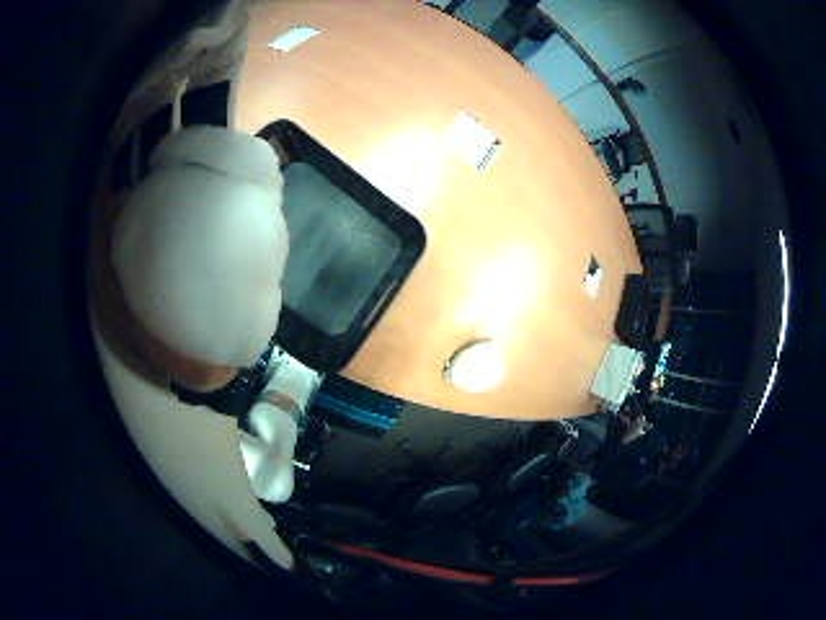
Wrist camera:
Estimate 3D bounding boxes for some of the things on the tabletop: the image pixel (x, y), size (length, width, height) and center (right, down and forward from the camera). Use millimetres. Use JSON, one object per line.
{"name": "white round object", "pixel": [478, 365], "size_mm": [128, 106, 105], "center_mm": [145, 147, 473]}

